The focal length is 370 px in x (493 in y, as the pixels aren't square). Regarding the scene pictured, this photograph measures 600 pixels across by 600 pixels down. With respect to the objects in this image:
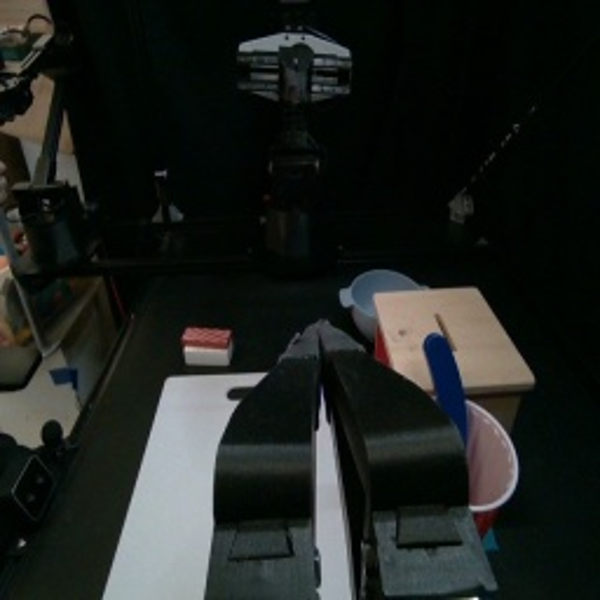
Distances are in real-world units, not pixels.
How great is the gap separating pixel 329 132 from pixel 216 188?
0.291m

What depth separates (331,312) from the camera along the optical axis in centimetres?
67.6

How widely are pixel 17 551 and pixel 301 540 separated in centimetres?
45.9

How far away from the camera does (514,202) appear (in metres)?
0.763

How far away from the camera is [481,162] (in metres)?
0.877

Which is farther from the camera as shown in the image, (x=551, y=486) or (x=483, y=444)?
(x=551, y=486)

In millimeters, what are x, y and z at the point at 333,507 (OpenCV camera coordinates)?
(36, 175, 413)

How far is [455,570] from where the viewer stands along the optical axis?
64mm

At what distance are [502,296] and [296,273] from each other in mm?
401

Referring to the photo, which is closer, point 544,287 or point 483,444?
point 483,444

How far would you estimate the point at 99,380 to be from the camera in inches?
21.79

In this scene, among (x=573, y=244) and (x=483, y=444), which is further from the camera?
(x=573, y=244)

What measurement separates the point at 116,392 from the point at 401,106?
0.741 m

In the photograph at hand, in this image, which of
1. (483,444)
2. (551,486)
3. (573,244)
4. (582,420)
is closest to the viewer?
(483,444)

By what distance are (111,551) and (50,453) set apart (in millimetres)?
136

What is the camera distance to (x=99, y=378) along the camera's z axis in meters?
0.556

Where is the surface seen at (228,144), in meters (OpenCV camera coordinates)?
(-0.173, -0.275, 0.857)

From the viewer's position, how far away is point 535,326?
0.640 m

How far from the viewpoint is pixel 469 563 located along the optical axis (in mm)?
65

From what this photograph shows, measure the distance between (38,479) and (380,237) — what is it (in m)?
0.724

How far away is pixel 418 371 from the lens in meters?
0.397

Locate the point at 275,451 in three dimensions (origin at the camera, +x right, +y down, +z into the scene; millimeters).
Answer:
(-5, 23, 73)

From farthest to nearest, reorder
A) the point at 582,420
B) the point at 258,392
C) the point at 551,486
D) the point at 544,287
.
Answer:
the point at 544,287, the point at 582,420, the point at 551,486, the point at 258,392
